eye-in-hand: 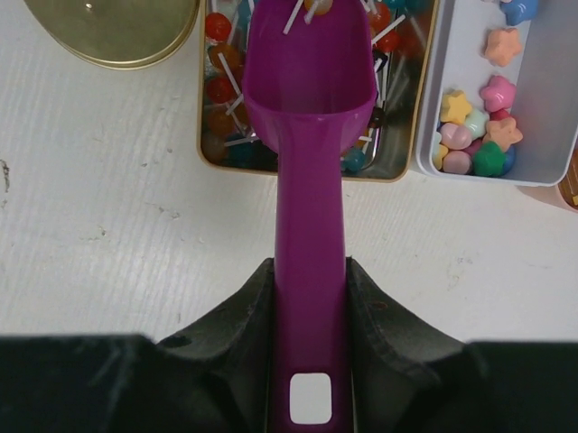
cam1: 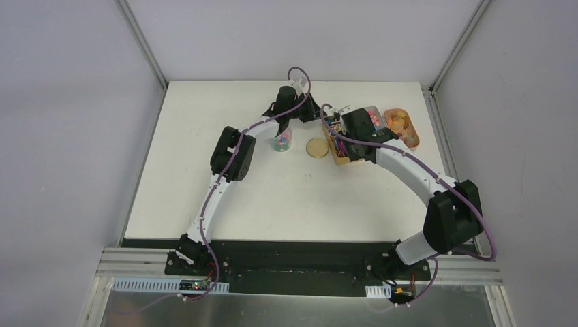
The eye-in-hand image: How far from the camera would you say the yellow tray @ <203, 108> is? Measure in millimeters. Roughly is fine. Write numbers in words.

Two hundred twenty-one millimetres

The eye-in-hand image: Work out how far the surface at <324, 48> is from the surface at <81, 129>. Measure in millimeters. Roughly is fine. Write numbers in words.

One hundred forty millimetres

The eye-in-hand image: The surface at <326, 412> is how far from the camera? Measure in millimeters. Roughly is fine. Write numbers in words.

One hundred one millimetres

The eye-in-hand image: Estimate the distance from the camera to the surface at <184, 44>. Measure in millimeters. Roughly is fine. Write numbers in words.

Two hundred twenty-one millimetres

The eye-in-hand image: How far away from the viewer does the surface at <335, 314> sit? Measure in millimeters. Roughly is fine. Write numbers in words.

One hundred thirteen millimetres

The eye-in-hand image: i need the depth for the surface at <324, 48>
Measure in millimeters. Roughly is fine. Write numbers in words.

One hundred eighty-nine millimetres

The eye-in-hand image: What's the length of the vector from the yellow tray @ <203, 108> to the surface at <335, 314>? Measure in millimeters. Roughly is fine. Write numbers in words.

One hundred fifty-three millimetres

